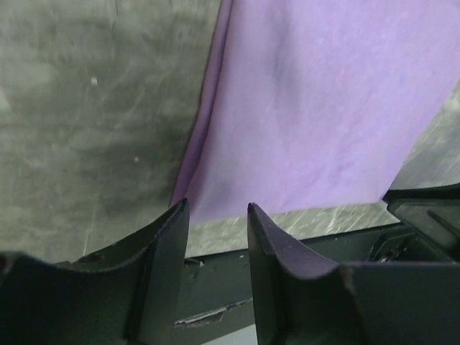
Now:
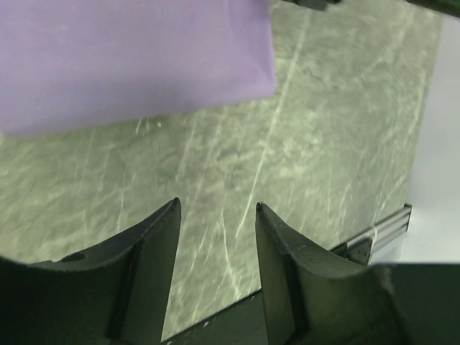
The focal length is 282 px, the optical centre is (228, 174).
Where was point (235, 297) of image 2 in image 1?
[326, 229]
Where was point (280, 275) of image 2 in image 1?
on the gripper
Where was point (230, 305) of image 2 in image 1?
[317, 237]
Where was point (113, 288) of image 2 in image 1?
on the gripper
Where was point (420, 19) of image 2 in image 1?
out of view
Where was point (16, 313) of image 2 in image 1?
on the gripper
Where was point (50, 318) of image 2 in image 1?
on the gripper
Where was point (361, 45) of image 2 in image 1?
out of view
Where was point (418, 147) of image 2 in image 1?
out of view
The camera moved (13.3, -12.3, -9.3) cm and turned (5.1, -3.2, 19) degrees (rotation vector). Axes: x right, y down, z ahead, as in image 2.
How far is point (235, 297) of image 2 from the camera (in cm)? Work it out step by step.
In image 1: (326, 229)
Lens distortion: small
Corrected for the turn = (326, 229) rotated by (-5.1, 3.2, -19) degrees = (363, 217)
Disparity in x = 363 − 235 = 128 px
Pixels from centre = 363 − 228 = 135 px
Depth = (focal length × move right − pixels from centre × move ahead) ÷ disparity = (282 × 13.3 − 135 × (-9.3)) ÷ 128 = (3750.6 − (-1255.5)) ÷ 128 = 5006.1 ÷ 128 = 39.1 cm
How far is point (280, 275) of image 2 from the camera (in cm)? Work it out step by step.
In image 1: it moves with the camera, so can't triangulate
Estimated depth ≈ 7.7 cm
